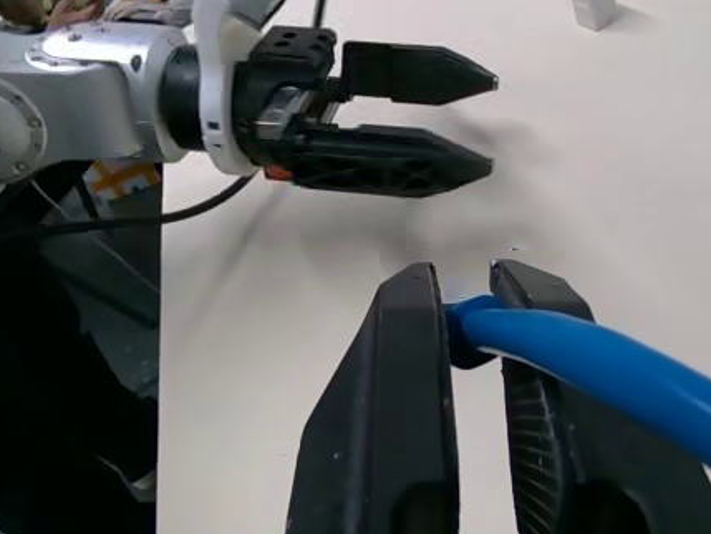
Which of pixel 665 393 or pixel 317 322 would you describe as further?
pixel 317 322

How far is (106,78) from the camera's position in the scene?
271mm

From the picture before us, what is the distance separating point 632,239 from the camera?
0.243 metres

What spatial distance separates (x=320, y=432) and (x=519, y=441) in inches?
0.91

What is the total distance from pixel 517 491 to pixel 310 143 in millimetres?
185

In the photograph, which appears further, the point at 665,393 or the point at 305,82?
the point at 305,82

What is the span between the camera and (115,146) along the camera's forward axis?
289mm

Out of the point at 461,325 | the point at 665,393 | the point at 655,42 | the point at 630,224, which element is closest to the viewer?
the point at 665,393

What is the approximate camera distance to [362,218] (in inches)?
12.74

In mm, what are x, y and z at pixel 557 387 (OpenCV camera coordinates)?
(20, 12, 65)

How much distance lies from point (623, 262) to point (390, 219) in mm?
114

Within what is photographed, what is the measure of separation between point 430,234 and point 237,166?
0.089 m

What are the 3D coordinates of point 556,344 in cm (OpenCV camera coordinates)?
(2.0, 0.8, 6.4)

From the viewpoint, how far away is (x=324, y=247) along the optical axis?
322 millimetres

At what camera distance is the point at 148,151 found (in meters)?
0.296

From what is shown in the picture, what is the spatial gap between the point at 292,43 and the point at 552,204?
0.129 m

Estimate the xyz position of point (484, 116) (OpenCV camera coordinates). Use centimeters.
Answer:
(6.9, -7.9, 33.8)

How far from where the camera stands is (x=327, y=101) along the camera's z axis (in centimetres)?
28.7

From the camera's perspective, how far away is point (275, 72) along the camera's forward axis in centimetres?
25.7

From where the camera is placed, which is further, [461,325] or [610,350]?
[461,325]

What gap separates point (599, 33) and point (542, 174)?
116mm

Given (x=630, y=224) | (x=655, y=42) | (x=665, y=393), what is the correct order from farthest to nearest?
(x=655, y=42), (x=630, y=224), (x=665, y=393)

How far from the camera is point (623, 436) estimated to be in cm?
6.1
